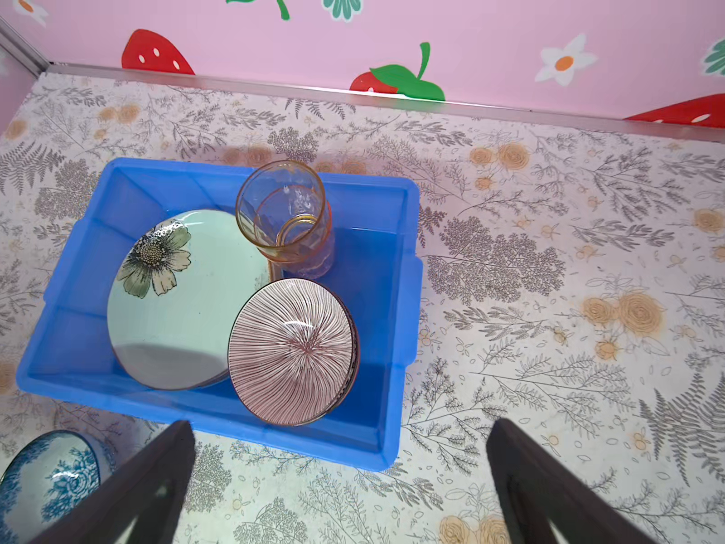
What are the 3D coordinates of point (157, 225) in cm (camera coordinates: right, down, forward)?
(-26.1, -5.6, 36.7)

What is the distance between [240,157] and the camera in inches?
17.61

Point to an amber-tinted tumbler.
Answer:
(283, 211)

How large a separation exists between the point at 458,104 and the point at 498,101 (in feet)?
0.181

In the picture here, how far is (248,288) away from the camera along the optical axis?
353mm

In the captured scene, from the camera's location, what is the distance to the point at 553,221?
1.286 ft

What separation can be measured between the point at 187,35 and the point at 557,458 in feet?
2.346

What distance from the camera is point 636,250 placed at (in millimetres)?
377

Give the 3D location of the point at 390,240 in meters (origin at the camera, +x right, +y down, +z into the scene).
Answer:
(0.033, -0.037, 0.390)

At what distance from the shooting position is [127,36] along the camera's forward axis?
0.478 meters

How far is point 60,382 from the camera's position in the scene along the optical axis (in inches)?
10.54

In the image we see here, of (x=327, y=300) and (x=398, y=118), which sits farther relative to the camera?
(x=398, y=118)

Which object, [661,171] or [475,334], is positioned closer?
[475,334]

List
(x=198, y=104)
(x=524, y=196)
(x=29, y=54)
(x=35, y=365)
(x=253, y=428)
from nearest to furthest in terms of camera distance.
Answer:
(x=253, y=428), (x=35, y=365), (x=524, y=196), (x=198, y=104), (x=29, y=54)

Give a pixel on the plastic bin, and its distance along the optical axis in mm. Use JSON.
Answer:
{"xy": [175, 167], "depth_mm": 331}

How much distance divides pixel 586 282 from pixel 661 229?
0.111 meters

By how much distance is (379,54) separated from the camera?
16.84 inches

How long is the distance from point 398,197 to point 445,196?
0.384 feet

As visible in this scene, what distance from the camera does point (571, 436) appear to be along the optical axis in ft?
1.068
